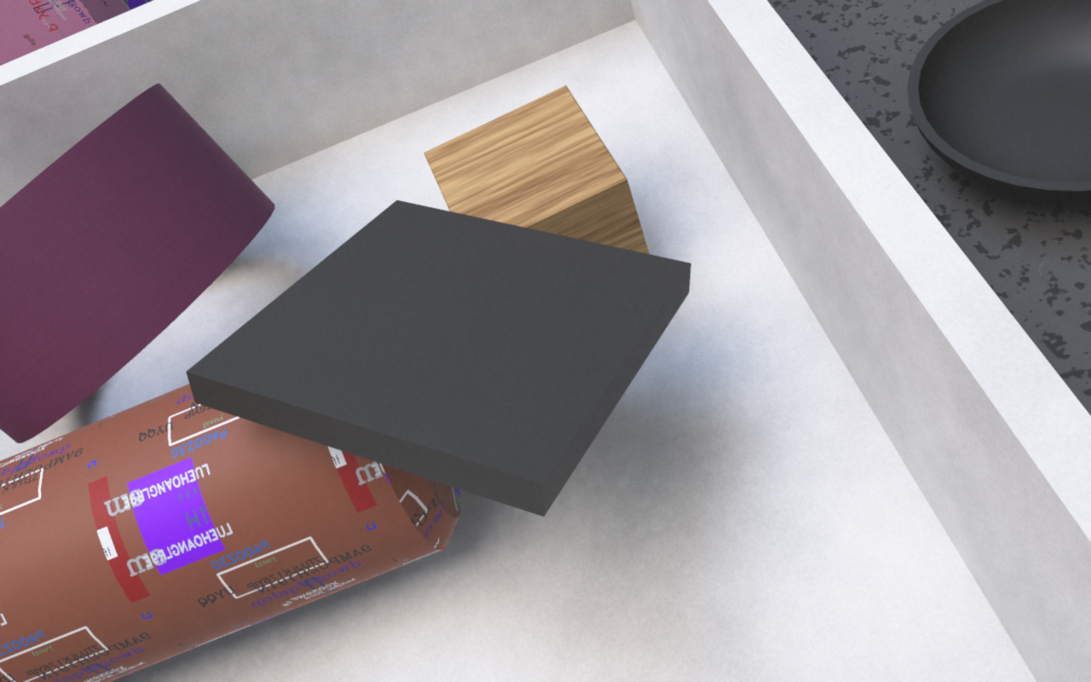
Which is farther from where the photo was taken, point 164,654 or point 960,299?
point 164,654

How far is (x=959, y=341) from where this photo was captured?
182mm

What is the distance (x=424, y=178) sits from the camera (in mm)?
359

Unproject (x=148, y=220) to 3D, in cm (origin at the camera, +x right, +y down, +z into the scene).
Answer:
(-10.4, -3.2, 26.6)

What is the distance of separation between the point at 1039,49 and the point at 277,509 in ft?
0.848

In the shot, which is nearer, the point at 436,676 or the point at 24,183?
the point at 436,676

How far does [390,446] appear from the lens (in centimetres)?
19.6

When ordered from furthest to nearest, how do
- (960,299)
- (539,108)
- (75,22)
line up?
(75,22)
(539,108)
(960,299)

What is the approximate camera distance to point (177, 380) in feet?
1.095

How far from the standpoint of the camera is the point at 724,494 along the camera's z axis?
0.842 ft

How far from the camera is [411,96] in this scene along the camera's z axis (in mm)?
378

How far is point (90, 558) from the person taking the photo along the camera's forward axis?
22.8 cm

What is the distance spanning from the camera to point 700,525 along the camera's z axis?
0.254 metres

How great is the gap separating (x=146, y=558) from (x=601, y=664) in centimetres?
10.7

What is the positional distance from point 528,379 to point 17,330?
0.140 meters

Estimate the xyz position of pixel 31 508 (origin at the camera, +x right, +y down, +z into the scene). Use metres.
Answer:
(-0.118, 0.038, 0.233)

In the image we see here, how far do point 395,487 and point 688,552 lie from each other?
7.5 cm

